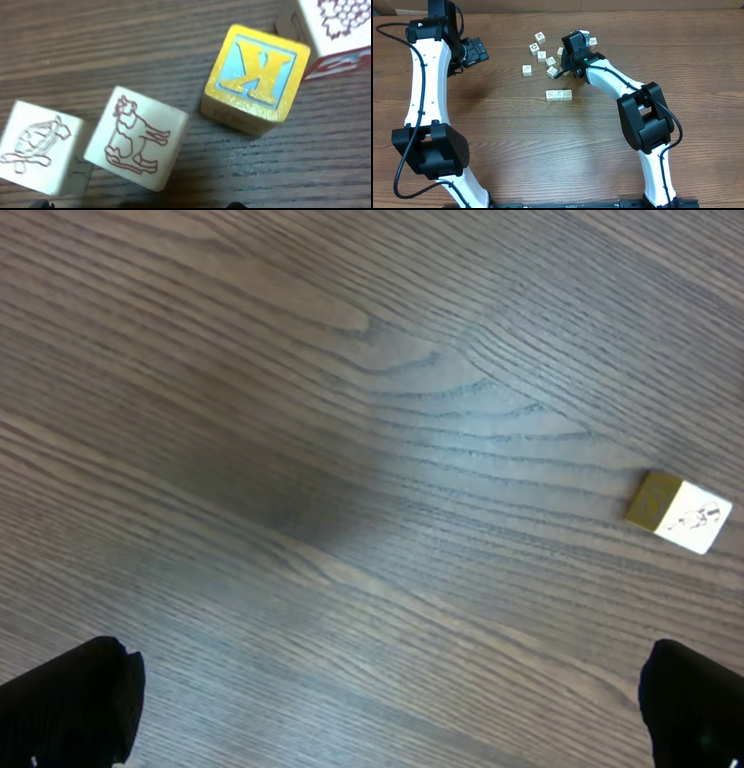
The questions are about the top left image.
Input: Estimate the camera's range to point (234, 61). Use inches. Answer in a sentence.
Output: In camera coordinates, point (234, 61) has a depth of 4.1 in.
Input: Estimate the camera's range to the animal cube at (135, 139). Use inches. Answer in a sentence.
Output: In camera coordinates, the animal cube at (135, 139) has a depth of 3.9 in.
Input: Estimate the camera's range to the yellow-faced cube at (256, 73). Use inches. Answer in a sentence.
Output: In camera coordinates, the yellow-faced cube at (256, 73) has a depth of 4.1 in.
